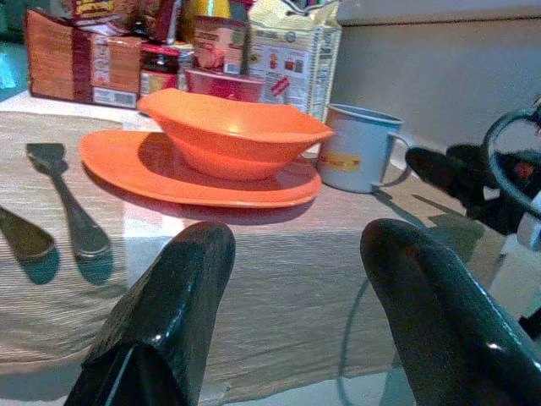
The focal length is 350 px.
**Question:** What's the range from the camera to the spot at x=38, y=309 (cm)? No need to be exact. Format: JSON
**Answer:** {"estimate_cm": 20}

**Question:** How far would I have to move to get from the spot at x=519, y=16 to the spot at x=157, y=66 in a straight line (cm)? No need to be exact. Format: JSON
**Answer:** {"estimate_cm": 46}

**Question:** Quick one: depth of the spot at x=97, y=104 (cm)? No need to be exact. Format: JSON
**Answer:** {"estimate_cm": 55}

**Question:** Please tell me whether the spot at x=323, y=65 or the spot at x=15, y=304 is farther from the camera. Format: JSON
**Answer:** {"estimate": "spot at x=323, y=65"}

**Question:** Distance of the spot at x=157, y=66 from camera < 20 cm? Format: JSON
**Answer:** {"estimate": false}

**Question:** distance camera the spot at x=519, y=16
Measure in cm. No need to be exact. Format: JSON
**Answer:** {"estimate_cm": 35}

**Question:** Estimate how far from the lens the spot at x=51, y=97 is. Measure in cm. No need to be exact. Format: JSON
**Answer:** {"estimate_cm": 53}

